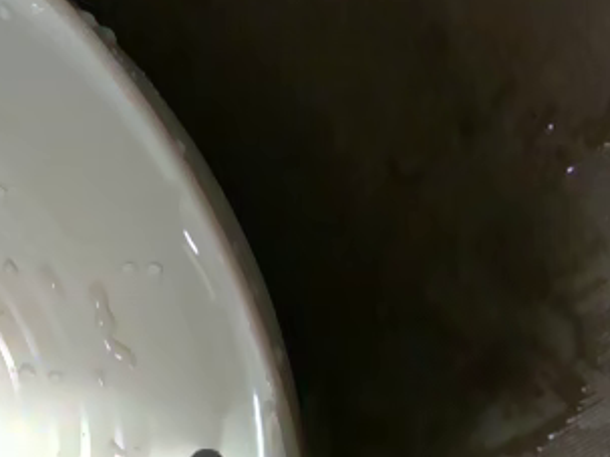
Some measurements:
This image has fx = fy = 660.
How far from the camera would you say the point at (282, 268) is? 97 mm
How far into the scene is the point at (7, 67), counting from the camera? 102 mm
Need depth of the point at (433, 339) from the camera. 91 mm
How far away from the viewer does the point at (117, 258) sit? 104 mm
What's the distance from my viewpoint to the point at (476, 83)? 82 mm
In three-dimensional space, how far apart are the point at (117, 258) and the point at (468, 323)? 55 mm
